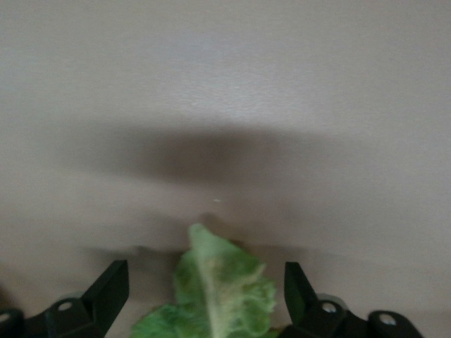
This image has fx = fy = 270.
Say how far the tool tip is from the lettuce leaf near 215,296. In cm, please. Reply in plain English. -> Measured at the fingertips, my distance to the lettuce leaf near 215,296 is 1.6 cm.
